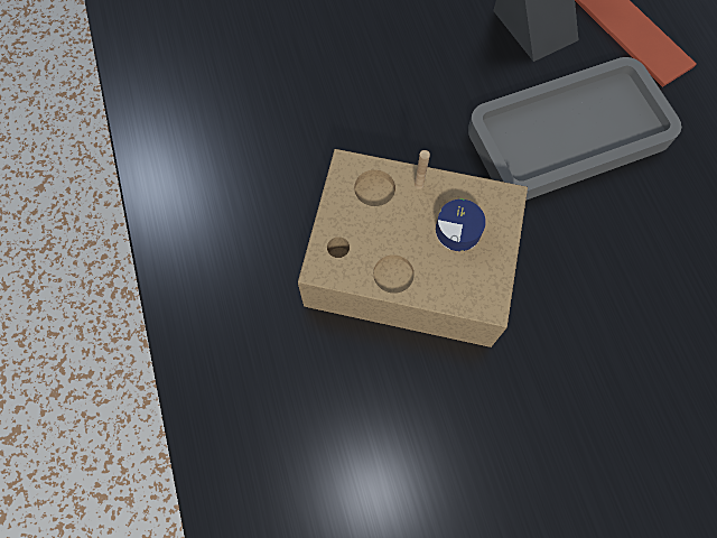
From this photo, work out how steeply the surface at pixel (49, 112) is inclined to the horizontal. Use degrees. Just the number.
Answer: 0
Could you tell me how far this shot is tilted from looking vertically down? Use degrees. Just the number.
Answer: 21
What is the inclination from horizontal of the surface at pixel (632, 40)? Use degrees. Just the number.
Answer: 0
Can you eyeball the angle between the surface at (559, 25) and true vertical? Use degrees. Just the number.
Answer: 37
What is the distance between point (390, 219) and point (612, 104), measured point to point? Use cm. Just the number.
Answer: 19
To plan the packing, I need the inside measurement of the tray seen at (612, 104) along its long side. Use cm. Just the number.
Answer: 12
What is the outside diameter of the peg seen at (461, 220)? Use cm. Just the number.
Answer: 3
